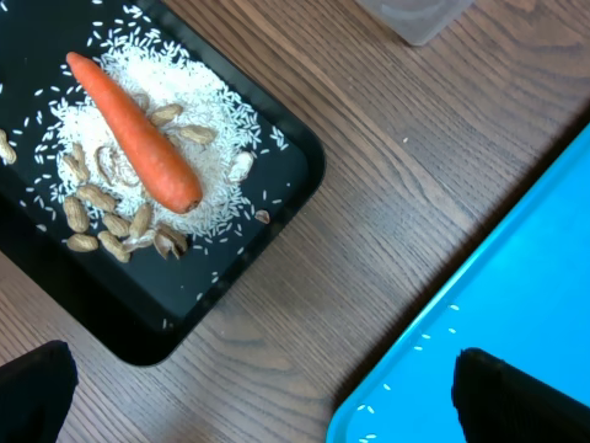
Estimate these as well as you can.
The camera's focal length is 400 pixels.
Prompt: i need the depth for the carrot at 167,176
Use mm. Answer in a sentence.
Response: The carrot at 167,176 is at a depth of 237 millimeters.

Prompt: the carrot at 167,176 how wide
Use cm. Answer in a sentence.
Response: The true width of the carrot at 167,176 is 2.4 centimeters.

